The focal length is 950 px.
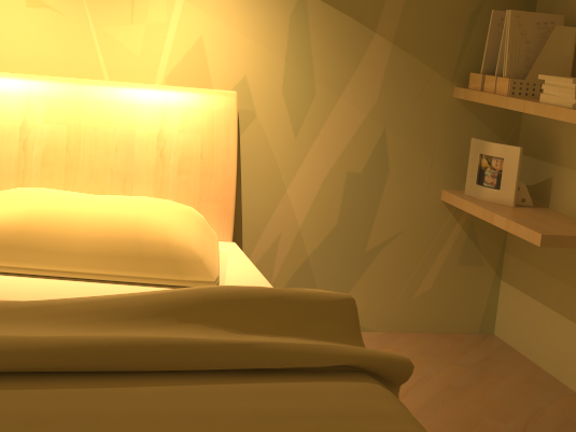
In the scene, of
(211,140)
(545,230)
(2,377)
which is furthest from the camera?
(211,140)

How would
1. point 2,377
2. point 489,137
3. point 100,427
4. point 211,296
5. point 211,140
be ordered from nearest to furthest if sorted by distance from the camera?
point 100,427 → point 2,377 → point 211,296 → point 211,140 → point 489,137

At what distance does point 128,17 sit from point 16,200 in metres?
0.82

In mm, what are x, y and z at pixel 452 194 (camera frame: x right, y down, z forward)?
(621, -83, 3624)

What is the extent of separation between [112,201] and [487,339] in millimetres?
1697

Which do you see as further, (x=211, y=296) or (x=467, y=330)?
(x=467, y=330)

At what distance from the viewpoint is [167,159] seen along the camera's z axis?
3247 mm

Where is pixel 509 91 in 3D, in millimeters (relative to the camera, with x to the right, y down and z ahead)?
(766, -432, 3297)

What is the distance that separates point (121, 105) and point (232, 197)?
1.63ft

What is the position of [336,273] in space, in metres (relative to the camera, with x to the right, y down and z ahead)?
(0.18, 0.22, 3.68)

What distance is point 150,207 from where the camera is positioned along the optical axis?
2.89 meters

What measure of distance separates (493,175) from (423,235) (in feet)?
1.27

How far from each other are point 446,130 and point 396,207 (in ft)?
1.15

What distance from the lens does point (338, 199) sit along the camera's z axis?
361 centimetres

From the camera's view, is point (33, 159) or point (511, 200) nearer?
point (33, 159)

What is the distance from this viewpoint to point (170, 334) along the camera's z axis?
2171 millimetres

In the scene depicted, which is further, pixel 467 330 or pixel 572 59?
pixel 467 330

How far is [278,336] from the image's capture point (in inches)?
87.9

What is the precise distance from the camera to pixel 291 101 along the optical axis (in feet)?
11.4

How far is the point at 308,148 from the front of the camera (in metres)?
3.54

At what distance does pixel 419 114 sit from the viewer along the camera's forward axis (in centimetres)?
363

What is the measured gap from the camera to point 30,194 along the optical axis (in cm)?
288

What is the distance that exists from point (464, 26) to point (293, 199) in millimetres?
926
